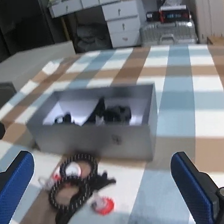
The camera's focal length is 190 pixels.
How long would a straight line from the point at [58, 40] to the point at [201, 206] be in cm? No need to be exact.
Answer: 224
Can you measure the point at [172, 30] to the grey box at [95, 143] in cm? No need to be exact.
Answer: 137
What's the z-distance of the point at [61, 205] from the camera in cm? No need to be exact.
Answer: 19
